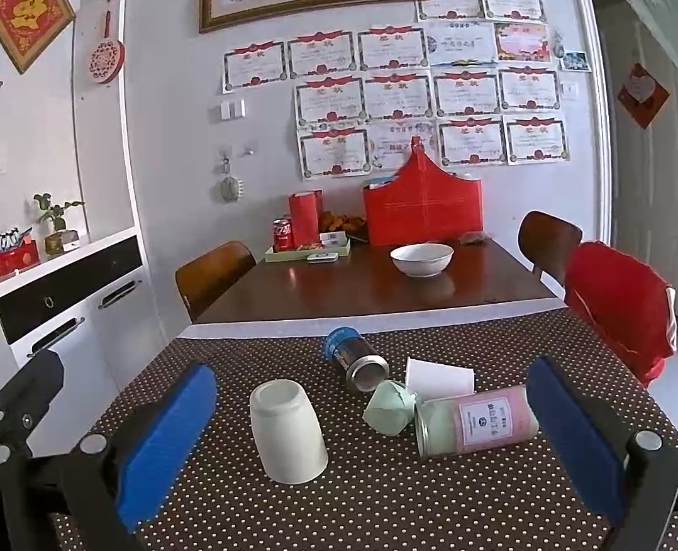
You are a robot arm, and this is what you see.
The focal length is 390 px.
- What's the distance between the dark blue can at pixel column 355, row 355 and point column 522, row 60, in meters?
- They're about 1.435m apart.
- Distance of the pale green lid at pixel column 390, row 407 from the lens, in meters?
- It's about 0.441m away.
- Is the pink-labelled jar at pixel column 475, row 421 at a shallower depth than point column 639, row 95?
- Yes
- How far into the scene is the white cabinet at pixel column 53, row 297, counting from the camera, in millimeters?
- 1130mm or so.
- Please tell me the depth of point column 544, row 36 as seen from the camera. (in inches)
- About 48.3in.
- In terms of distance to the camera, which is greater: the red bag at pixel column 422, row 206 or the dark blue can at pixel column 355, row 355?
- The red bag is farther.
